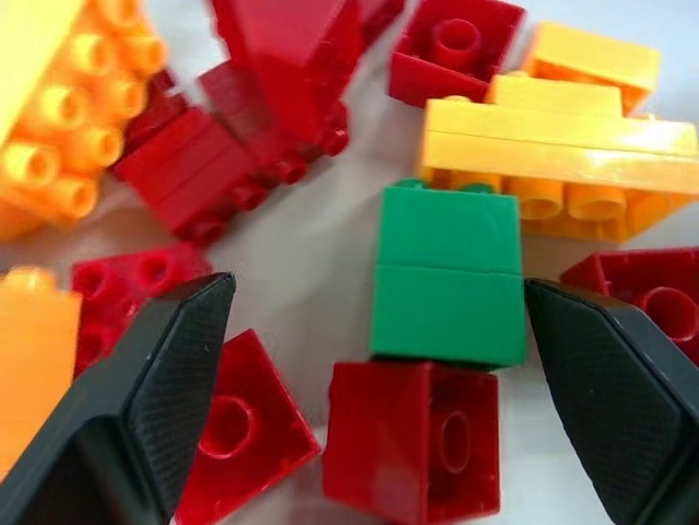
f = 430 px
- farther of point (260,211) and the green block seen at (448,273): point (260,211)
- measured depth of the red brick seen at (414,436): 0.082m
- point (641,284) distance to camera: 0.105m
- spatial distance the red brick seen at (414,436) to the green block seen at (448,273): 0.034m
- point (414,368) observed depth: 0.085m
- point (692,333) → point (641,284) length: 0.016m
